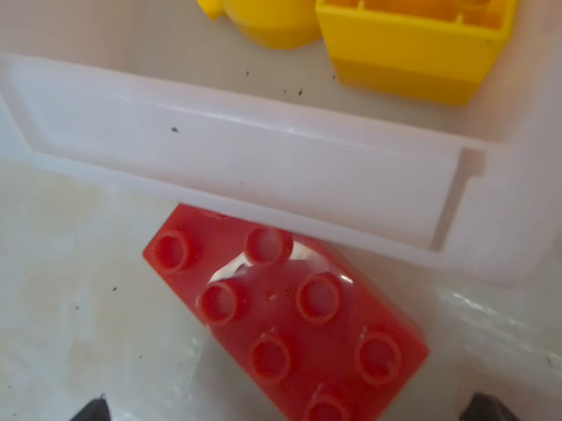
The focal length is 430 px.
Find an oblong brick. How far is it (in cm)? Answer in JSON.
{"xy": [284, 330], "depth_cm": 9.4}
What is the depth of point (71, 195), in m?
0.14
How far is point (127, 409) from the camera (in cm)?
12.2
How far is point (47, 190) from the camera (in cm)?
13.8
